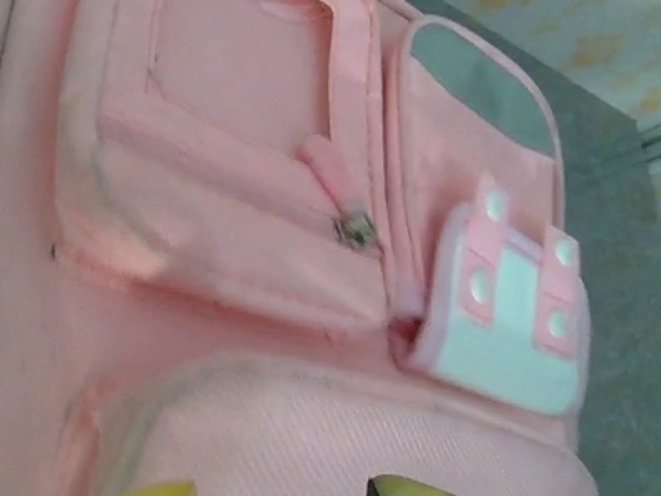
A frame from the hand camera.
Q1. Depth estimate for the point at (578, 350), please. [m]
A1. 0.301 meters

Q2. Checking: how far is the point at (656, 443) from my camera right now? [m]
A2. 0.558 meters

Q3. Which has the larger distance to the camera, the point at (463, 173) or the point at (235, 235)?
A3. the point at (463, 173)

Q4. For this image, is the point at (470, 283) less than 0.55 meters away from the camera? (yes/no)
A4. yes

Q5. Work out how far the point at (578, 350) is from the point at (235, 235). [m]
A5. 0.190 meters

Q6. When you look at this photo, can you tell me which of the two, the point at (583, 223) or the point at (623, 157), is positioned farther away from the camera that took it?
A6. the point at (623, 157)

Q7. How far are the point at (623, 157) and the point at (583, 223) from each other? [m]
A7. 0.157 meters

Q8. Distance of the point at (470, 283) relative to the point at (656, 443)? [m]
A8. 0.407 meters

